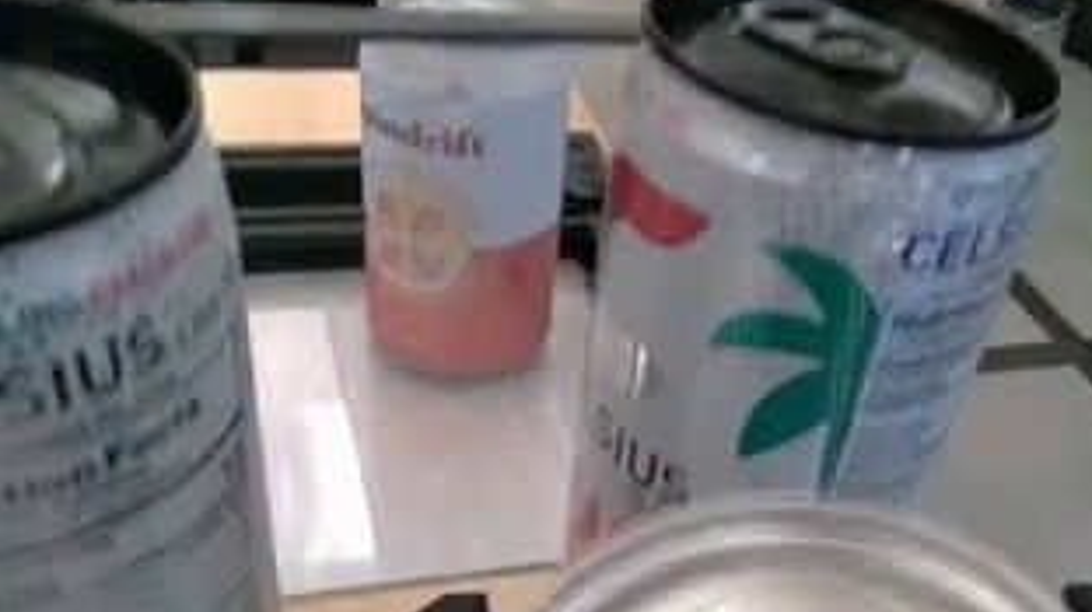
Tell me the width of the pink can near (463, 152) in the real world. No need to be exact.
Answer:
roughly 60 millimetres
